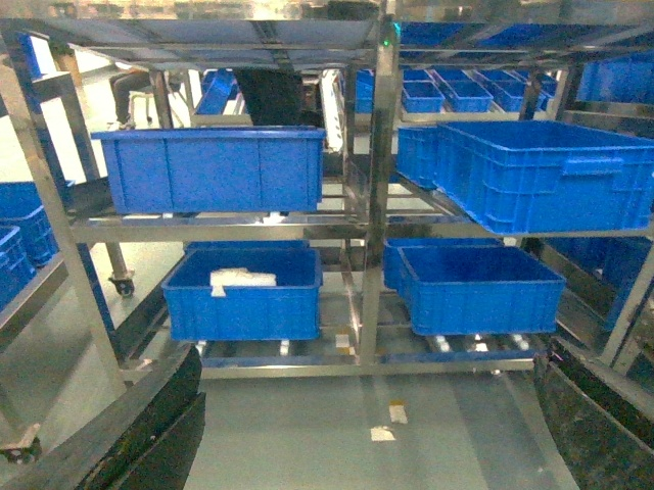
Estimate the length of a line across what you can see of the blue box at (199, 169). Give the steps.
Real size ≈ 45.0 cm
Endpoints: (108, 171), (320, 168)
Apparent size = sqrt((320 - 108)^2 + (171 - 168)^2) = 212 px
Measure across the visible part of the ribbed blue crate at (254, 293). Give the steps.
Real size ≈ 40.9 cm
Endpoints: (165, 295), (318, 293)
Apparent size = sqrt((318 - 165)^2 + (295 - 293)^2) = 153 px
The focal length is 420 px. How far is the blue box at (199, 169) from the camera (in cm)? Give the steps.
Depth = focal length * real size / apparent size = 420 * 45.0 / 212 = 89.2 cm
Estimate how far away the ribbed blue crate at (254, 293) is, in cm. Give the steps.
Depth = focal length * real size / apparent size = 420 * 40.9 / 153 = 112.3 cm
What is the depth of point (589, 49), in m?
1.023
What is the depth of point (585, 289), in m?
1.399
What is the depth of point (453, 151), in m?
0.986
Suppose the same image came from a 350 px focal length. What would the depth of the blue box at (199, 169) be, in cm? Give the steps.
Depth = focal length * real size / apparent size = 350 * 45.0 / 212 = 74.3 cm
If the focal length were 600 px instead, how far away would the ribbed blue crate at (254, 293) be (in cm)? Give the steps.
Depth = focal length * real size / apparent size = 600 * 40.9 / 153 = 160.4 cm
